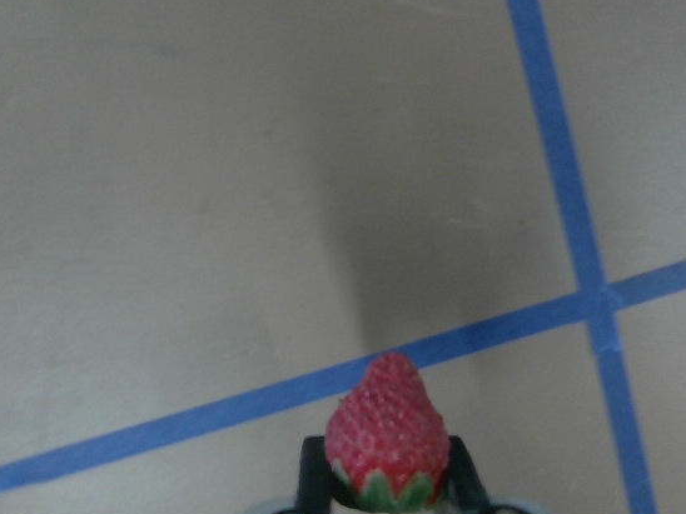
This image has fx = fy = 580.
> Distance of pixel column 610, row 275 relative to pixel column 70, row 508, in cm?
Around 19.3 centimeters, point to point.
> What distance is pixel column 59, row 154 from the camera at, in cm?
The depth is 17.1 centimeters.
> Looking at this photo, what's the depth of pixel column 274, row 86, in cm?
17.4 centimeters from the camera.
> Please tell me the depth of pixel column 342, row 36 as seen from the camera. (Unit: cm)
Somewhere near 17.3 centimeters.
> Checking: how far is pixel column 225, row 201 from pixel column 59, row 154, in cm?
Looks like 5.0 centimeters.
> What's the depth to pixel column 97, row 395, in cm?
18.3 centimeters, roughly.
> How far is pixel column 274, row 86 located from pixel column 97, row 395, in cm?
My estimate is 11.1 centimeters.
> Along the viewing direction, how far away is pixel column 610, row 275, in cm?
Depth: 19.1 centimeters.
